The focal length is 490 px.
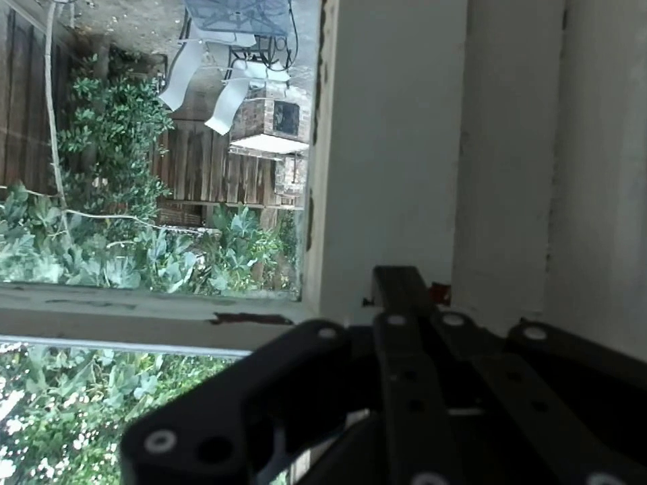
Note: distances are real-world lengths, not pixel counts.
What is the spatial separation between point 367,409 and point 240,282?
3471mm

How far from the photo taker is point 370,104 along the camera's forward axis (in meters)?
0.173

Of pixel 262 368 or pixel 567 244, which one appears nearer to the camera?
pixel 262 368

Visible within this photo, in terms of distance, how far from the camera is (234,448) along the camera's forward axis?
0.280 ft

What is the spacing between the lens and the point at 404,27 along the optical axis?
17.4 centimetres

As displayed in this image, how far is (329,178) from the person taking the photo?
0.564ft

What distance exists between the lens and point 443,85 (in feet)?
0.574

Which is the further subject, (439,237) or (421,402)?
(439,237)

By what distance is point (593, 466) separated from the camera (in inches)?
2.89

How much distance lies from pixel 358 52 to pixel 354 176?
0.044 metres

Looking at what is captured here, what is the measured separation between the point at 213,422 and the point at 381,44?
138mm

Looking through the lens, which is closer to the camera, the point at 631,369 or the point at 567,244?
the point at 631,369

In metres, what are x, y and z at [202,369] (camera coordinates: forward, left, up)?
(3.103, 0.769, -0.807)

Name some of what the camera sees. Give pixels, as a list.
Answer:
- window (104,203)

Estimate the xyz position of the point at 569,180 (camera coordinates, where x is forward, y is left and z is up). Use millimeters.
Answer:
(190, -92, 23)

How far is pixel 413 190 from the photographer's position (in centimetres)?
17.4

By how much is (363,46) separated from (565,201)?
96mm

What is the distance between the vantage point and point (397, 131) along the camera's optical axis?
6.83 inches
